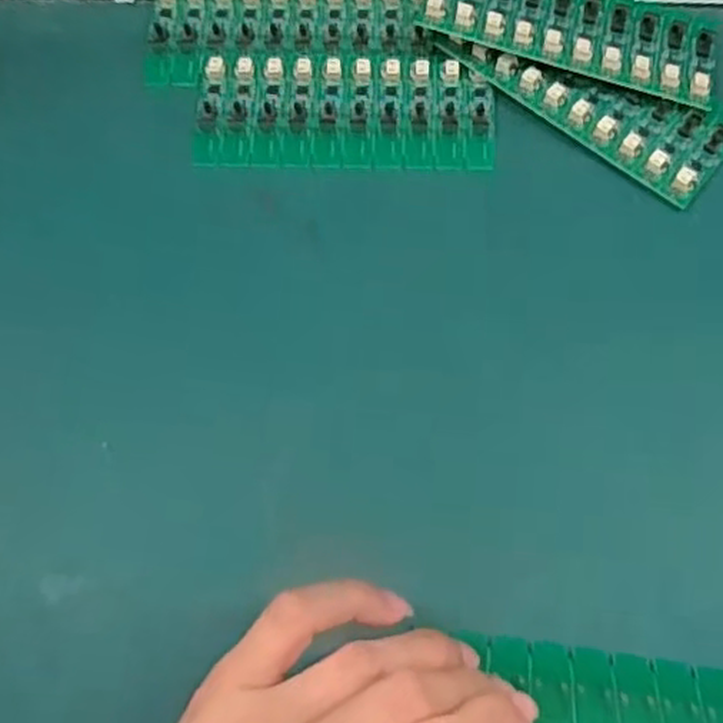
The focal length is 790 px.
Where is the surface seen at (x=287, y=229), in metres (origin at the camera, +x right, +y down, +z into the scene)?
(-0.032, -0.058, 0.351)

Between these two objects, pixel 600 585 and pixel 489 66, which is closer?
pixel 600 585

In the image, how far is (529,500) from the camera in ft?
0.991

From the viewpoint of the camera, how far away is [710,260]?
12.68 inches

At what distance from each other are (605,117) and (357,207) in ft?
0.386

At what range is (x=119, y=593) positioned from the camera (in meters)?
0.305

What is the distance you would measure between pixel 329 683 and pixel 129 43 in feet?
1.048

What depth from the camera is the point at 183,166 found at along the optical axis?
14.46 inches

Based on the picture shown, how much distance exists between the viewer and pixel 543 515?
299mm

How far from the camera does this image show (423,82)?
0.367 m

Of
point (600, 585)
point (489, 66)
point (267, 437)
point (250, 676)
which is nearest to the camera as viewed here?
point (250, 676)

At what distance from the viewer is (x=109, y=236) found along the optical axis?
1.165 ft

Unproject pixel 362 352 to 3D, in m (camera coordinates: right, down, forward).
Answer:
(0.001, -0.004, 0.328)

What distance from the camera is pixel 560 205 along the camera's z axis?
0.338 meters

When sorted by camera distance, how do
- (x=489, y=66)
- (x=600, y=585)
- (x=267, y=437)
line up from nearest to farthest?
(x=600, y=585) < (x=267, y=437) < (x=489, y=66)

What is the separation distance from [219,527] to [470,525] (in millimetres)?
95

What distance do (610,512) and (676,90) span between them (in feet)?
0.630

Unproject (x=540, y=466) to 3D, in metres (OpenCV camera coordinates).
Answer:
(0.070, 0.041, 0.306)

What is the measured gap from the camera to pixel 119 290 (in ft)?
1.124

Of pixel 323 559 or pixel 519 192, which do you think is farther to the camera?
pixel 519 192

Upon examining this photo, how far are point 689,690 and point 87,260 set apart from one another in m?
0.286

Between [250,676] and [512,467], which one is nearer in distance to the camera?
[250,676]

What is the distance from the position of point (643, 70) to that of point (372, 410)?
197 mm
